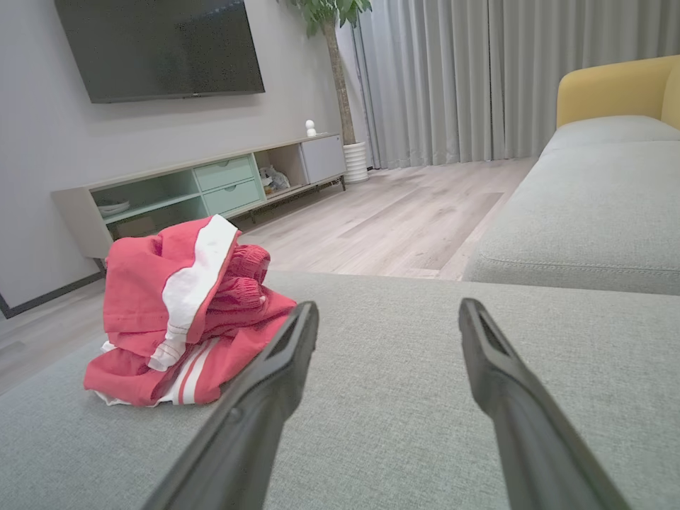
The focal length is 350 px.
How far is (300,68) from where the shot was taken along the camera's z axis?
3.207 metres

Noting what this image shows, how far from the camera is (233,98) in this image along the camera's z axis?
2687 millimetres

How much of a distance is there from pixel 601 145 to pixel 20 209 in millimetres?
2468

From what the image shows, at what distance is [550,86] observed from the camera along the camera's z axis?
2.897 m

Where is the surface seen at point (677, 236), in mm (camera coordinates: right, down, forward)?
(486, -30, 443)

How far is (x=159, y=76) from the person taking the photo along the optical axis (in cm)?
217.9

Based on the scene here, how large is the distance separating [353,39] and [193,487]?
14.245ft

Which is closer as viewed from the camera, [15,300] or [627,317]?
[627,317]

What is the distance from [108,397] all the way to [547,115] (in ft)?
11.890

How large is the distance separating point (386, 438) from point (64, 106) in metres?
2.315

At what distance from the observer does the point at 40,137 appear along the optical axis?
1807mm

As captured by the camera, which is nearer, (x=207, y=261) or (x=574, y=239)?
(x=207, y=261)

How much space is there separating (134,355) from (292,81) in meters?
3.208

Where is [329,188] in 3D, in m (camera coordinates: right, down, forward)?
(-0.091, -0.648, 3.510)

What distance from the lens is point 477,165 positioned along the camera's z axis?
324.3cm

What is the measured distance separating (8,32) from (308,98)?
79.92 inches

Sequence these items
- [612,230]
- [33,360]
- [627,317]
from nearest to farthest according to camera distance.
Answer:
[627,317]
[612,230]
[33,360]

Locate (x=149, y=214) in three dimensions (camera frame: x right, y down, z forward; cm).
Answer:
(-110.8, -22.8, 220.4)

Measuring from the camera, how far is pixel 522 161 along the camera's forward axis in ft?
9.931

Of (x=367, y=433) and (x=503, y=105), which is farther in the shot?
(x=503, y=105)

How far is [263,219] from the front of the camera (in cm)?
275.4

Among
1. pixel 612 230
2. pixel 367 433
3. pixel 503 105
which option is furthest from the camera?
pixel 503 105

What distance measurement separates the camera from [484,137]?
3342mm
